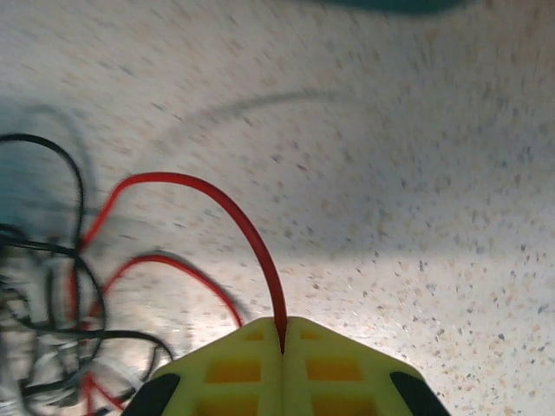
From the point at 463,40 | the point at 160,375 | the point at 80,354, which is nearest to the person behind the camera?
the point at 160,375

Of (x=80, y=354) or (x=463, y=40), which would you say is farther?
(x=80, y=354)

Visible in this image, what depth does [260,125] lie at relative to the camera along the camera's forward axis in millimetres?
153

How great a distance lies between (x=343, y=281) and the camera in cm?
15.4

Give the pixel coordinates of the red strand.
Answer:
(251, 236)

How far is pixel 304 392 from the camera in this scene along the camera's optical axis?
2.26 inches

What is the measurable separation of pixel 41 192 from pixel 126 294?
0.214 ft

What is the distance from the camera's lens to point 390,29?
14.6 centimetres

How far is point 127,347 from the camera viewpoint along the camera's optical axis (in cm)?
16.5

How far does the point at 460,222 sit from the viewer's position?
147 millimetres

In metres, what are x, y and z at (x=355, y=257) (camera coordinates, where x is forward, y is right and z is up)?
(0.153, 0.034, -0.021)

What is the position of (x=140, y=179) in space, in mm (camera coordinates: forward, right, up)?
(159, -65, 15)

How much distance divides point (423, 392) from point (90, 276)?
156 millimetres

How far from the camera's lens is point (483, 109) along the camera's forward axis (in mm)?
144

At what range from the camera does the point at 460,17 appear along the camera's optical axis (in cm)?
14.3

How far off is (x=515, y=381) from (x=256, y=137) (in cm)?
15.9

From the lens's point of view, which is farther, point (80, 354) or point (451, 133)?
point (80, 354)

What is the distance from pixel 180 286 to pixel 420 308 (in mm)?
110
